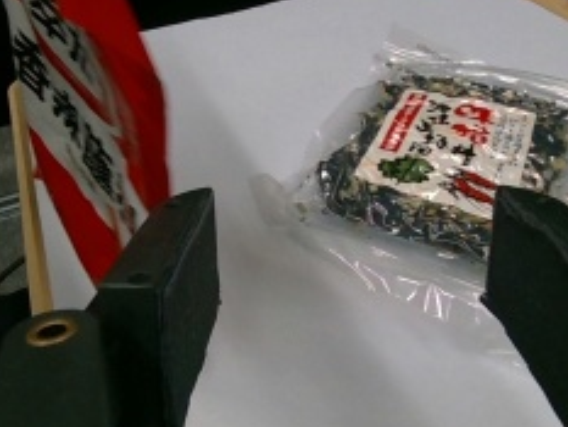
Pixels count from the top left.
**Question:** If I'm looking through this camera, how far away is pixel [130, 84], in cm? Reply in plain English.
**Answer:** About 15.4 cm.

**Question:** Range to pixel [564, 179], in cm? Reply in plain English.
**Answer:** I'd estimate 33.0 cm.

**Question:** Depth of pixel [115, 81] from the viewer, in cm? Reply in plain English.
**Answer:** The depth is 15.8 cm.

